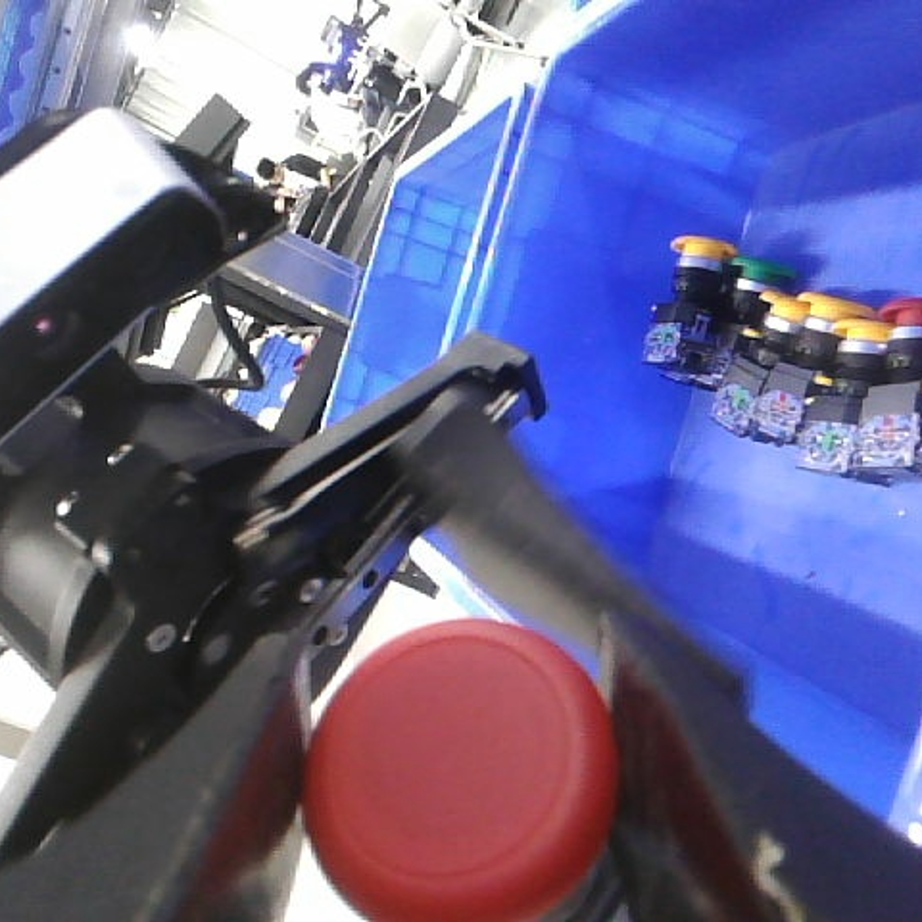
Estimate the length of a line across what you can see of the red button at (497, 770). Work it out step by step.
True span ≈ 3.2 cm
Edge pixels: (306, 770), (615, 770)
Apparent span = 615 - 306 = 309 px
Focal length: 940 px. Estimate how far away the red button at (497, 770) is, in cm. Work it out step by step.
Distance from the camera = focal length · true span / apparent span = 940 · 3.2 / 309 = 9.7 cm
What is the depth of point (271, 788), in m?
0.092
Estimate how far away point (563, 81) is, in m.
0.502
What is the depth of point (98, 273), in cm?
14.5
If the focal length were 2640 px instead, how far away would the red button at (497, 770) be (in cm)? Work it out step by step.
Distance from the camera = focal length · true span / apparent span = 2640 · 3.2 / 309 = 27.3 cm
